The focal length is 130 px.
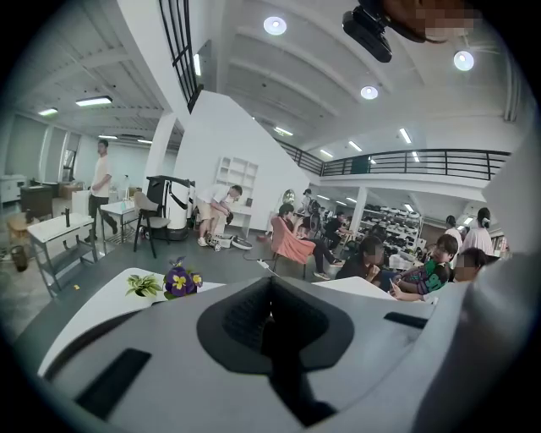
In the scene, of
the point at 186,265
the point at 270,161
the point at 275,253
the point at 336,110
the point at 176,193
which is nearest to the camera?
the point at 186,265

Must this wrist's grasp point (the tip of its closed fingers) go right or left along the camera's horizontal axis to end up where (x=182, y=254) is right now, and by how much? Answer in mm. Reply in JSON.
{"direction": "left", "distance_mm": 1279}

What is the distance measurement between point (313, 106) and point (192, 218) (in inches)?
268.25

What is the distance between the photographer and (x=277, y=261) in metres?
2.259

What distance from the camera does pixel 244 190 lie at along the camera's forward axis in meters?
3.364

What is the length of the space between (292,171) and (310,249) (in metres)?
2.732

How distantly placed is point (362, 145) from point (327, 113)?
2.657 meters

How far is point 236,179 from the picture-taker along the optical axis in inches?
127.08

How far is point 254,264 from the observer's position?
199.4cm

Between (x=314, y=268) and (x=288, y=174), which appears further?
(x=288, y=174)

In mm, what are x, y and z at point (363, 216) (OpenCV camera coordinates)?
(3454, 159, 4014)

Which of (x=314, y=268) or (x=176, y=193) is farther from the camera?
(x=314, y=268)

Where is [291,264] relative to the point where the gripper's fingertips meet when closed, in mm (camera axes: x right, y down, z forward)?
(415, 916, 2165)

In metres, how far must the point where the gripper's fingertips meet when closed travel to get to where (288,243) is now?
1.828

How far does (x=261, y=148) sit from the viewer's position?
3394 millimetres

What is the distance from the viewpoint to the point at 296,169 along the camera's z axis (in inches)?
154.27

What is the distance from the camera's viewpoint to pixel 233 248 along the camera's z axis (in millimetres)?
2366

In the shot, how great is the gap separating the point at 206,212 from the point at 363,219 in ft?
15.860

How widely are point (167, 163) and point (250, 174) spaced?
3.951m

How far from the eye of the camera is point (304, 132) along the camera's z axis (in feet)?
23.225

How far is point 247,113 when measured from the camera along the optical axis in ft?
10.104

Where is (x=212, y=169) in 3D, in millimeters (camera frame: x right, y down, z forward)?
(-1435, -1104, 3041)

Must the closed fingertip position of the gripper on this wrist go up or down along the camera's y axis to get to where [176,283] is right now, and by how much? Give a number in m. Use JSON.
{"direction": "down", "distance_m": 0.090}

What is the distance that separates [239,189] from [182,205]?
102.5 centimetres

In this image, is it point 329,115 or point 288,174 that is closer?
point 288,174

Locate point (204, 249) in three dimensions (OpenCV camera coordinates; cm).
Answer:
(-109.0, 63.4, 198.7)

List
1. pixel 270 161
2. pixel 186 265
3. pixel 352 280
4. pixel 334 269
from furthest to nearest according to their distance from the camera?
pixel 270 161 → pixel 334 269 → pixel 186 265 → pixel 352 280
